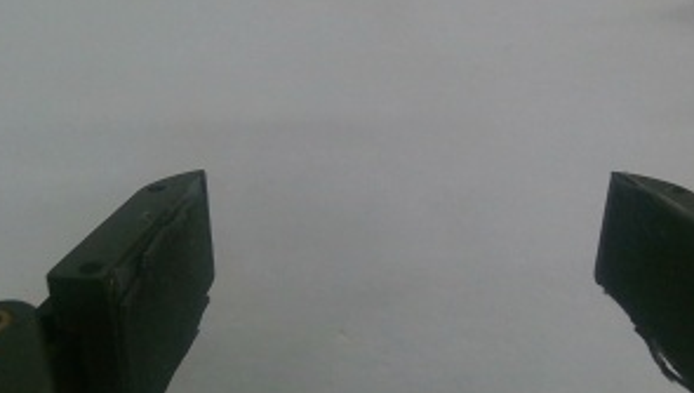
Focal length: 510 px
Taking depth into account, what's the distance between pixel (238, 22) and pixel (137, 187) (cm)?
approx 8.0 cm
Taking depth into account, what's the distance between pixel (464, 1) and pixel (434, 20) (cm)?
approx 2.2 cm
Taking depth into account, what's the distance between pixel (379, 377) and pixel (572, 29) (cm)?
approx 18.0 cm
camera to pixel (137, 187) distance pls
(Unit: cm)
About 15.0 cm from the camera.
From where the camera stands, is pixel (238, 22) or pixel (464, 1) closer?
Pixel (238, 22).
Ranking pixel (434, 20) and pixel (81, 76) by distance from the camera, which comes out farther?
Pixel (434, 20) is more distant.
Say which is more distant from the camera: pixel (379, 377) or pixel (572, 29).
Pixel (572, 29), I'd say.
